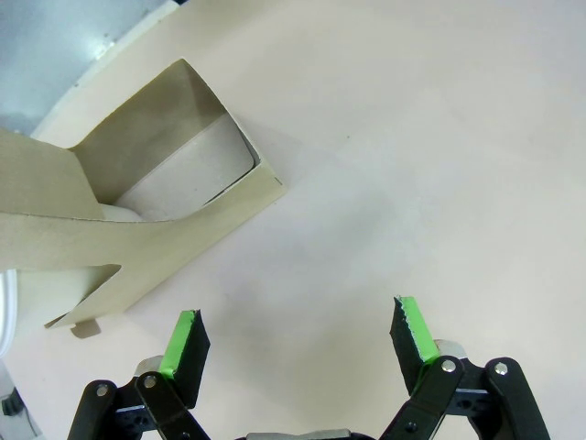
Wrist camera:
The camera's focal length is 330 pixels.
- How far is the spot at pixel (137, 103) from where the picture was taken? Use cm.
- 17.5 centimetres.
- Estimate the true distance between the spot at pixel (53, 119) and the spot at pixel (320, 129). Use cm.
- 29.3 centimetres.
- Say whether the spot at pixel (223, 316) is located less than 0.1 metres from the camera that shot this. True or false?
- False.
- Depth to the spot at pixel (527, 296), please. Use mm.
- 213 millimetres.
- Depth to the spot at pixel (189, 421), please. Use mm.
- 73 millimetres.
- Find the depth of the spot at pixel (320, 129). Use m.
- 0.246 metres.
